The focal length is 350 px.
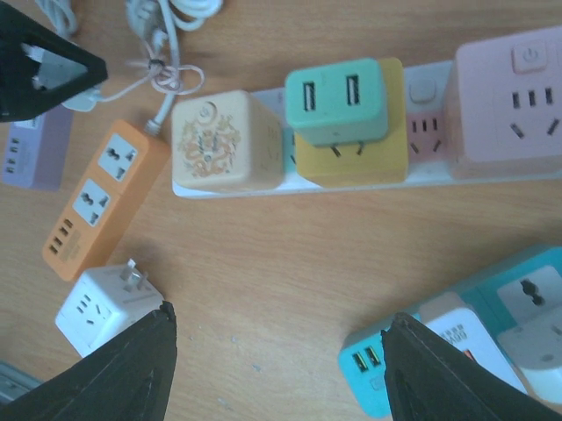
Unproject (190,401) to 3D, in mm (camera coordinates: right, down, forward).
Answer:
(-78, 172, 304)

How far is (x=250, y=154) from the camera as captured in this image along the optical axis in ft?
0.663

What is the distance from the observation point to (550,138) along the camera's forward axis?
5.98 inches

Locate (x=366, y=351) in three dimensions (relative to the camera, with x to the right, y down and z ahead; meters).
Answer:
(0.059, 0.095, 0.228)

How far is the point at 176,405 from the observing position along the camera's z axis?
0.309 metres

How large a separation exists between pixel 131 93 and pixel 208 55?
0.092 metres

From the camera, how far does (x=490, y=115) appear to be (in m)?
0.160

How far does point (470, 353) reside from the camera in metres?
0.165

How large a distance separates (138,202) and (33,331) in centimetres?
19.9

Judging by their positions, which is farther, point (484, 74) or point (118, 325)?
point (118, 325)

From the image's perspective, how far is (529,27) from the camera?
0.233 meters

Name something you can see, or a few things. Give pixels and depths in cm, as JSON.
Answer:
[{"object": "white power strip", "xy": [428, 92], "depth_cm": 22.4}]

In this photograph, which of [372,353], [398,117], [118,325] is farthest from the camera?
[118,325]

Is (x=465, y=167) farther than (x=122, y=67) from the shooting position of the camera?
No

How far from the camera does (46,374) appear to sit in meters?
0.362

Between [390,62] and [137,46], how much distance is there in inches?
10.98

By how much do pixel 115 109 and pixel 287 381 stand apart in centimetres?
30.7

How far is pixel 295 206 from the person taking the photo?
282 millimetres
